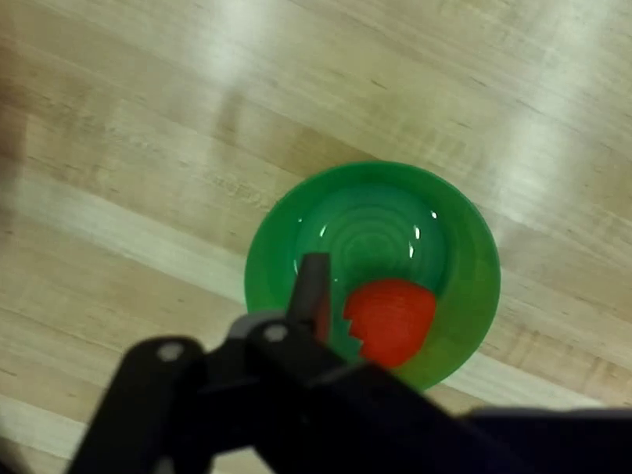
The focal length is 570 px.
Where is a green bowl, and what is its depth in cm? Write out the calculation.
Position in the image: (375, 213)
Edges: (272, 209), (493, 317)
Apparent size = √((493 − 272)² + (317 − 209)²) = 246 px
Actual size ≈ 12.5 cm
Distance from the camera = focal length × actual size ÷ apparent size = 570 × 12.5 ÷ 246 = 29.0 cm
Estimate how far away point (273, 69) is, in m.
0.29
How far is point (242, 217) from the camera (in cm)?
30.7
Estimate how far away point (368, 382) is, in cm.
9.1
